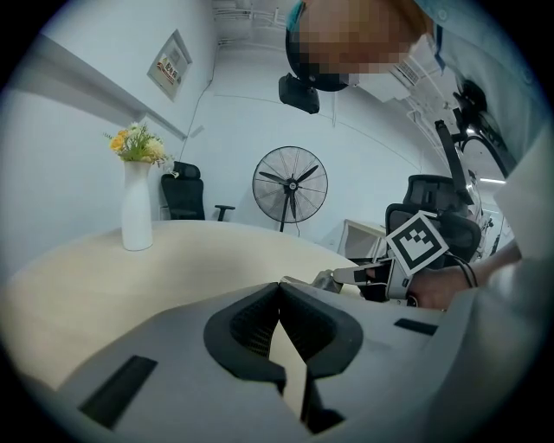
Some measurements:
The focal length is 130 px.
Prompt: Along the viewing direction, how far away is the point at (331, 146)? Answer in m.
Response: 1.635 m.

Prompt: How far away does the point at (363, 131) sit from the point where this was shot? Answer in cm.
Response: 163.9 cm.

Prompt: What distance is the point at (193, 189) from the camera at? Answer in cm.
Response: 131.6 cm.

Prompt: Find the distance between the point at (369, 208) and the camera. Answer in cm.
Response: 195.0 cm.

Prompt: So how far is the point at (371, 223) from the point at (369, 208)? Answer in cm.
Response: 28.3 cm.

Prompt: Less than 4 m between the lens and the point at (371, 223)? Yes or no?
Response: Yes.

